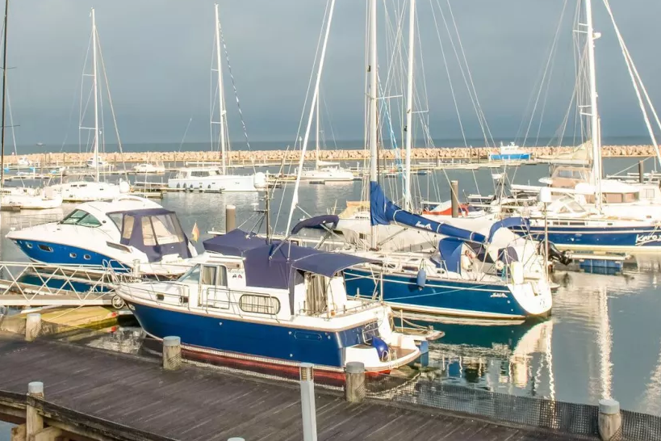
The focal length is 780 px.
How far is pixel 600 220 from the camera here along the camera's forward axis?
4073cm

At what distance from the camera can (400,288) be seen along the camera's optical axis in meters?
26.0

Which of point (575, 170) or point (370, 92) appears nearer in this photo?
point (370, 92)

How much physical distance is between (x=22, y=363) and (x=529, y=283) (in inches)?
660

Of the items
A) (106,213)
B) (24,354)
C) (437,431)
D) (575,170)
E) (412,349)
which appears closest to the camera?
(437,431)

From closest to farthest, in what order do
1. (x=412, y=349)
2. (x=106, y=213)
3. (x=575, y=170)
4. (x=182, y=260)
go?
(x=412, y=349)
(x=182, y=260)
(x=106, y=213)
(x=575, y=170)

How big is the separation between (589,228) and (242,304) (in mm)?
27116

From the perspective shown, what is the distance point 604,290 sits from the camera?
33697mm

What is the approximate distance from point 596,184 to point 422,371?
25.0 meters

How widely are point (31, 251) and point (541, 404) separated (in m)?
21.5

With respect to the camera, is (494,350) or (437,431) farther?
(494,350)

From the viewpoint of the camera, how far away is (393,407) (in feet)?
39.4

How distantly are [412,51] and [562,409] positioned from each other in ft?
120

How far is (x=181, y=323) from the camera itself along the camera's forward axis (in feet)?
61.5

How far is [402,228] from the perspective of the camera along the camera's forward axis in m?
27.7

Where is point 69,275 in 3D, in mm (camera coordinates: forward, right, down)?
(26821, -9061, 1897)

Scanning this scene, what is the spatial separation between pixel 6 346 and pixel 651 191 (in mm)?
37495

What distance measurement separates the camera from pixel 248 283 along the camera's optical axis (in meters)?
17.9

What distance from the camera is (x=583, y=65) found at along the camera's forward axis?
45.4 m

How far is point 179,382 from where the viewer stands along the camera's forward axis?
13.2m

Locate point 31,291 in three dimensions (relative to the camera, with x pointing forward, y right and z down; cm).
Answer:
(2345, -912, 216)

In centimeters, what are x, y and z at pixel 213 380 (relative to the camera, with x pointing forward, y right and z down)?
(1327, -197, 264)

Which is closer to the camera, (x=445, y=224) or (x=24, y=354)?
(x=24, y=354)
